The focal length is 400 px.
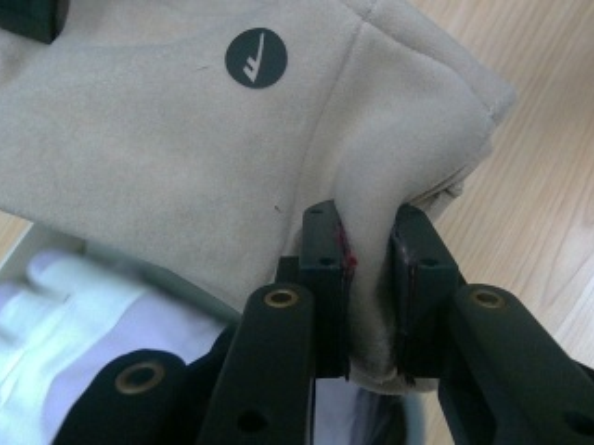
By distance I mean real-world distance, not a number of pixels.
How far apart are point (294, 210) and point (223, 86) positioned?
0.05 m

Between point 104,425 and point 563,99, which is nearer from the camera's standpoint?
point 104,425

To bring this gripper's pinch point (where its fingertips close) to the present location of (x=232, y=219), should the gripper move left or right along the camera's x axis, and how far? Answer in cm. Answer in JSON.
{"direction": "left", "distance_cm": 3.6}

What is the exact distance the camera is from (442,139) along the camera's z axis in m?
0.10

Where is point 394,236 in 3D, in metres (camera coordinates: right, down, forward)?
(0.022, 0.003, 0.091)

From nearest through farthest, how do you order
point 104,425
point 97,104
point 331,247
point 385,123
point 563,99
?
1. point 104,425
2. point 331,247
3. point 385,123
4. point 97,104
5. point 563,99

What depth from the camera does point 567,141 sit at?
0.22 meters

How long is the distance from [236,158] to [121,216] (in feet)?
0.13

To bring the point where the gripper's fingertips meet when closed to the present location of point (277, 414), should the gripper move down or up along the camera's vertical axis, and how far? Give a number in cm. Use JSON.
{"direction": "down", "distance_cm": 1.7}

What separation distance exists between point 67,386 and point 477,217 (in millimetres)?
228

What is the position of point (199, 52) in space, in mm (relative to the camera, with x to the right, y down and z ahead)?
(-32, -57, 135)

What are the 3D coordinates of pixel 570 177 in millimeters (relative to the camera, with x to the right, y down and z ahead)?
(152, -25, 213)

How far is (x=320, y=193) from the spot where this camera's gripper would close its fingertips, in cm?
1.9

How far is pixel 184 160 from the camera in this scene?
127mm

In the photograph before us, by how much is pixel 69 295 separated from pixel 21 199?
106 mm

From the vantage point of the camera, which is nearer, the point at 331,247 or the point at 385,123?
the point at 331,247

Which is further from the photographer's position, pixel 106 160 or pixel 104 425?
pixel 106 160

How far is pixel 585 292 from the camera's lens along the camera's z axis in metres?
0.19

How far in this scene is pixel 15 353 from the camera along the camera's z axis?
21.6 cm

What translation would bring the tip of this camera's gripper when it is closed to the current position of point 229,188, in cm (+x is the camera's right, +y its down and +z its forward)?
(-3.7, -1.7, 0.9)

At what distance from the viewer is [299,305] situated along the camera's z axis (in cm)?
7.0

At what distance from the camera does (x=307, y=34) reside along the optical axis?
126 millimetres

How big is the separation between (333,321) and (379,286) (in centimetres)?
2.1

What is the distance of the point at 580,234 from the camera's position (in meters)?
0.20

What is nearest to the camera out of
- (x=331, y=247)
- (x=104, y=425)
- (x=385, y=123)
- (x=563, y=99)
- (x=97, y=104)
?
(x=104, y=425)

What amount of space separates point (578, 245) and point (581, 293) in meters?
0.03

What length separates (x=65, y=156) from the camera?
131 millimetres
